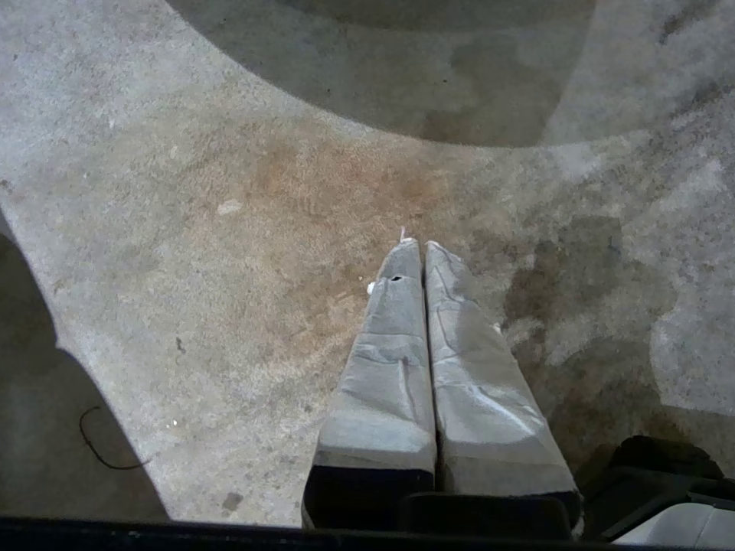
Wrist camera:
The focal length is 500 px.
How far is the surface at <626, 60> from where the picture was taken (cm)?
62

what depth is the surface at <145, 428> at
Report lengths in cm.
57

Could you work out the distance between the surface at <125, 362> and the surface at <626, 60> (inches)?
28

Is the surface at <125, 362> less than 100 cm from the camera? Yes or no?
yes

